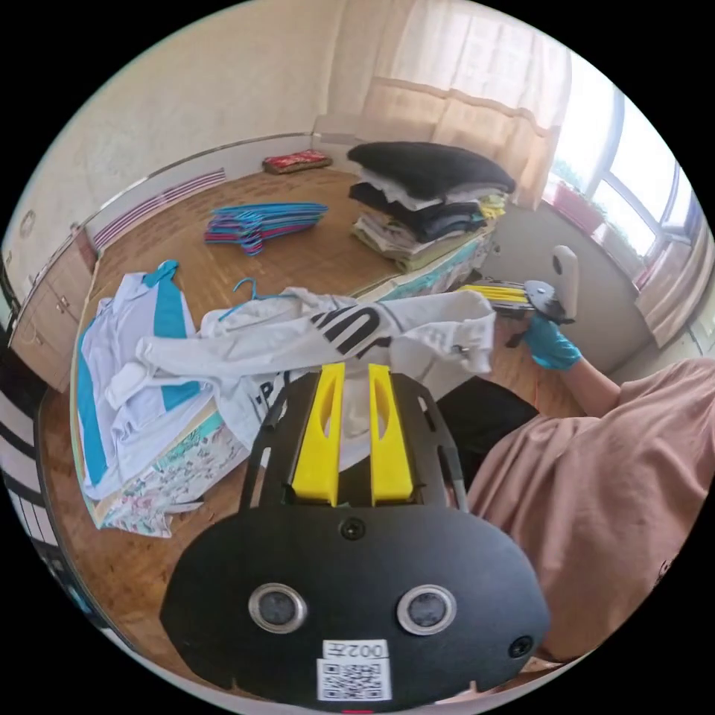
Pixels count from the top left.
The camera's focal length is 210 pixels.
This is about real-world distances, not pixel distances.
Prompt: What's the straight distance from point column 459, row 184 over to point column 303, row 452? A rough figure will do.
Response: about 61 cm

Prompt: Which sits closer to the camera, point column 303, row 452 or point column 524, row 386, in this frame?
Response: point column 303, row 452

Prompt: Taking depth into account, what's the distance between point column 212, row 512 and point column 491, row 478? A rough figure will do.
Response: about 99 cm

